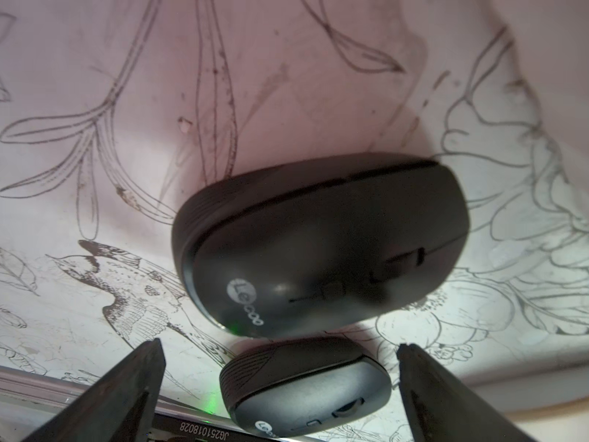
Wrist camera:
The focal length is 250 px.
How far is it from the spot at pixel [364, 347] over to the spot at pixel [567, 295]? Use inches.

~3.4 inches

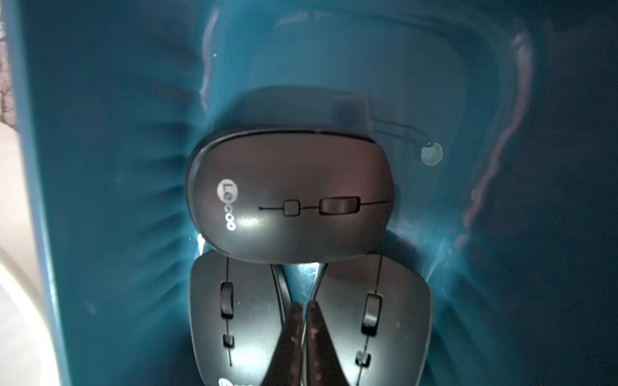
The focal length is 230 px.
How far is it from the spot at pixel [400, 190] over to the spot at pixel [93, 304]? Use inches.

~5.6 inches

